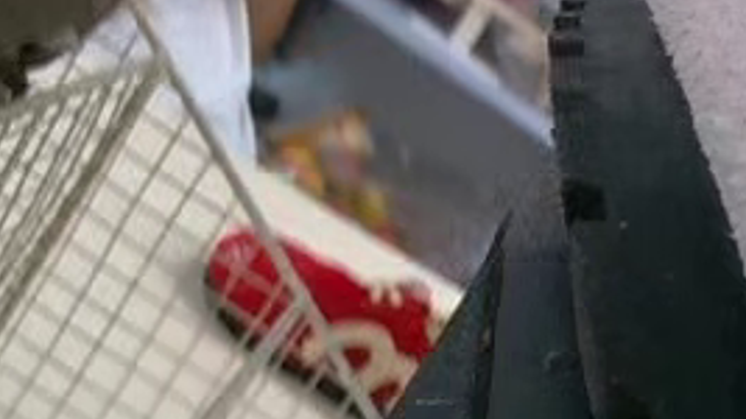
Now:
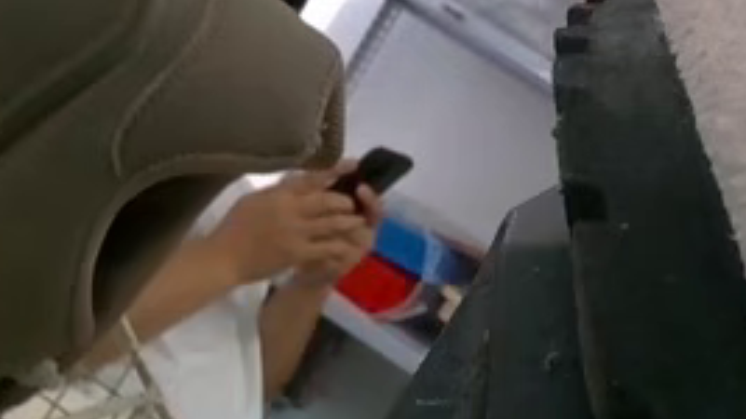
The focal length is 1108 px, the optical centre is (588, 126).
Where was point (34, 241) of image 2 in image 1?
out of view
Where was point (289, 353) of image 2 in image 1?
[275, 14]
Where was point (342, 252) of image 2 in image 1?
out of view
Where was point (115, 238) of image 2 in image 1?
out of view
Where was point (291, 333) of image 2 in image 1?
out of view
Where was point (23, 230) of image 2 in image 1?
out of view
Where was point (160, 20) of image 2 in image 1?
out of view
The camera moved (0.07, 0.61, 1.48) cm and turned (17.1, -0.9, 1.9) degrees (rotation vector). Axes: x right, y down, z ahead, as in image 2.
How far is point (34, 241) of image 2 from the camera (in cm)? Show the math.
Same point in image 1: out of view, so can't triangulate
Depth: about 20.6 cm
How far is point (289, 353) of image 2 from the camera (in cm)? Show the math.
Same point in image 1: (275, 14)
Lens distortion: small
Corrected for the turn = (275, 14) rotated by (-17.1, 0.9, -1.9) degrees = (291, 358)
Disparity in y = 358 - 353 = 5 px, too small to triangulate
Depth: about 124.3 cm
